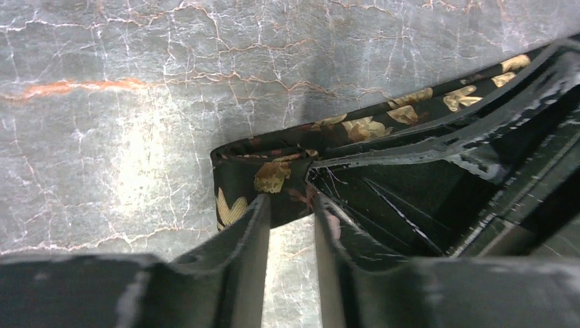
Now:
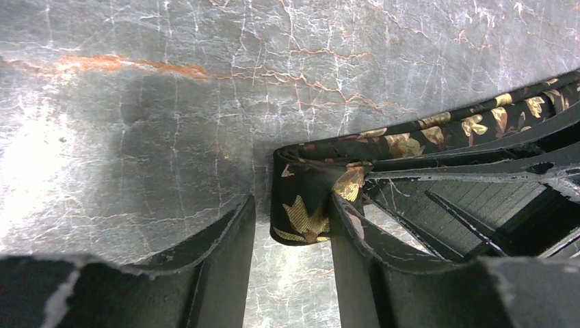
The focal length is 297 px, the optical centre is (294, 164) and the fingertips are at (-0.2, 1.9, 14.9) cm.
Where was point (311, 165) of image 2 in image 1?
[243, 160]
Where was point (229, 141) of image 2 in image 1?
[171, 138]
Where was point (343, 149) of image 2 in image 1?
[294, 140]
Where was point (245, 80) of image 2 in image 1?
[178, 84]
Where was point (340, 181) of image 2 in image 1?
[259, 176]
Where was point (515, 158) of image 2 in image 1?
[438, 136]
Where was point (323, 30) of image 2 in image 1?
[252, 26]
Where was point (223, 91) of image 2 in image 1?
[159, 96]
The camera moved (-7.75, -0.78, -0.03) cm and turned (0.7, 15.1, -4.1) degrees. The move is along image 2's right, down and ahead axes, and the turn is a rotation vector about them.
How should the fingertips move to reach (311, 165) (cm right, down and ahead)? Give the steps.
In image 1: (243, 160)
Lens distortion: small
Corrected for the turn = (243, 160) rotated by (-0.7, -15.1, 4.1) degrees = (157, 157)
Parallax in x = 157 - 311 = -154 px
Pixels from centre = 157 - 294 = -137 px
Depth = (focal length * move right - pixels from centre * move ahead) / parallax = (297 * (-7.75) - (-137) * (-0.03)) / (-154) = (-2301.75 - 4.11) / (-154) = -2305.86 / (-154) = 15.0 cm
Right of the camera = (x - centre x) * depth / focal length = (311 - 294) * 15.0 / 297 = 0.9 cm
Down from the camera = (y - centre y) * depth / focal length = (165 - 164) * 15.0 / 297 = 0.1 cm
Offset = (right, down, depth) - fingertips = (0.9, 0.1, 15.0) - (-0.2, 1.9, 14.9) = (1.1, -1.8, 0.1) cm
If I closed now, would that point be between the fingertips? maybe
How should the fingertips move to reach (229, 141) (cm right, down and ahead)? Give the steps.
In image 1: (171, 138)
Lens distortion: small
Corrected for the turn = (171, 138) rotated by (-0.7, -15.1, 4.1) degrees = (68, 124)
Parallax in x = 68 - 229 = -161 px
Pixels from centre = 68 - 294 = -226 px
Depth = (focal length * move right - pixels from centre * move ahead) / parallax = (297 * (-7.75) - (-226) * (-0.03)) / (-161) = (-2301.75 - 6.78) / (-161) = -2308.53 / (-161) = 14.3 cm
Right of the camera = (x - centre x) * depth / focal length = (229 - 294) * 14.3 / 297 = -3.1 cm
Down from the camera = (y - centre y) * depth / focal length = (141 - 164) * 14.3 / 297 = -1.1 cm
Offset = (right, down, depth) - fingertips = (-3.1, -1.1, 14.3) - (-0.2, 1.9, 14.9) = (-2.9, -3.0, -0.6) cm
If I closed now, would that point be between the fingertips? no
